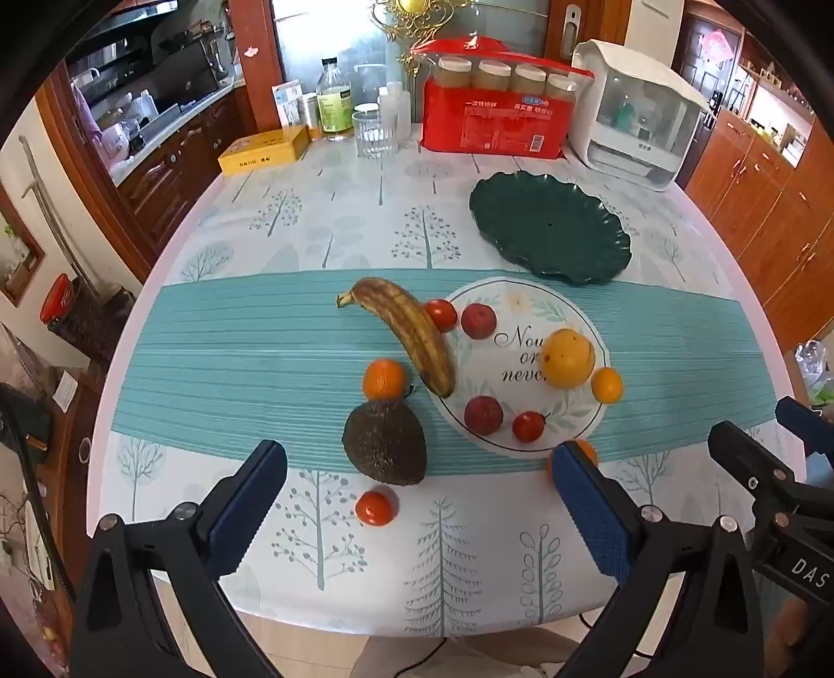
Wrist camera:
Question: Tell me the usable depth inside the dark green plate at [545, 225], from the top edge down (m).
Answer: around 0.017 m

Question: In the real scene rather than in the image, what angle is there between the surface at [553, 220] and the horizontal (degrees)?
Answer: around 1°

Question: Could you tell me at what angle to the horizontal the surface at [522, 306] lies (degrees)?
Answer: around 2°

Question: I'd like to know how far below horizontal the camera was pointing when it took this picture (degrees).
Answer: around 59°

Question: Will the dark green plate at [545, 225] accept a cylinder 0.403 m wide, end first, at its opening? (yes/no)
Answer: no

